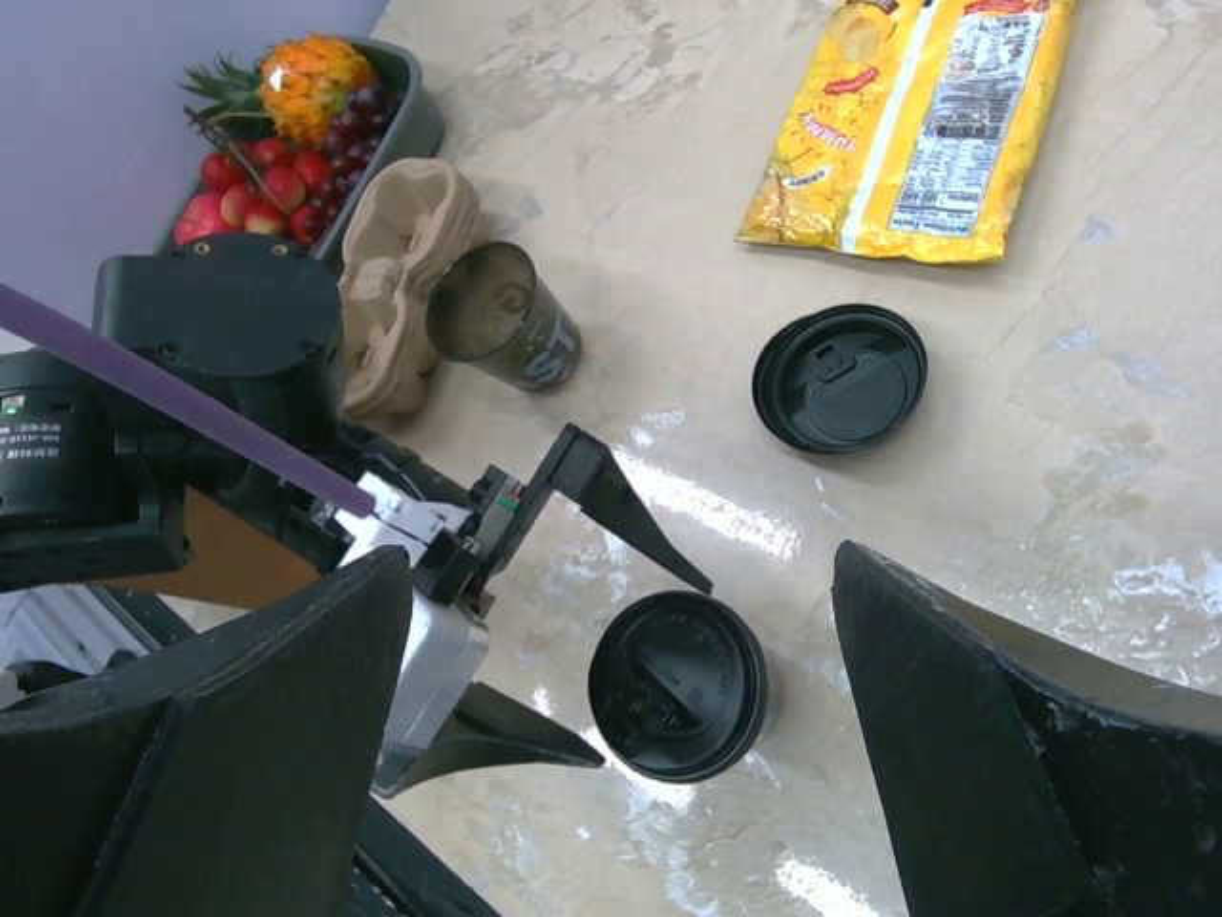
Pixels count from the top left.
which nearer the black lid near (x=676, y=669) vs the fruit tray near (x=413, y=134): the black lid
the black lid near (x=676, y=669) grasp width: 8.8cm
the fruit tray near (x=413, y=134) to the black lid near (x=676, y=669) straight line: 55.2cm
